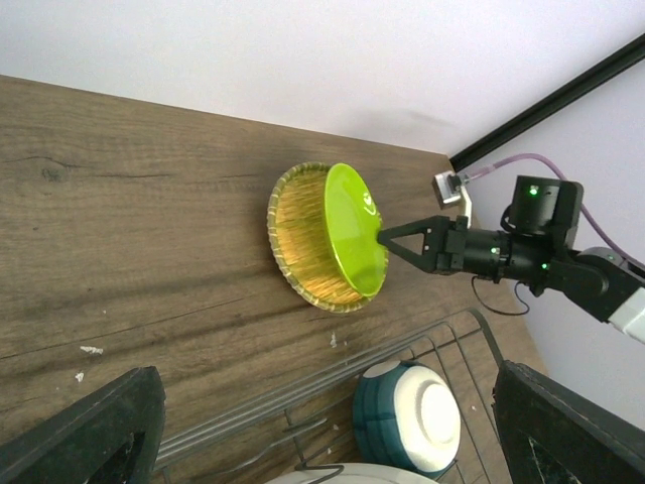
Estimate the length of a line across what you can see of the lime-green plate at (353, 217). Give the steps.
Real size ≈ 15.4 cm
Edges: (342, 164), (366, 297)
Apparent size = sqrt((366 - 342)^2 + (297 - 164)^2) = 135 px
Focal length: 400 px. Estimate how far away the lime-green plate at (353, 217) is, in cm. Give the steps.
Distance = focal length * real size / apparent size = 400 * 15.4 / 135 = 45.6 cm
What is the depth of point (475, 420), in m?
0.534
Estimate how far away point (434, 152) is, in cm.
81.5
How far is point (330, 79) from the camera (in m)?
0.476
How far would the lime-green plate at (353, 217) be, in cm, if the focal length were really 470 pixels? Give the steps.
Distance = focal length * real size / apparent size = 470 * 15.4 / 135 = 53.6 cm
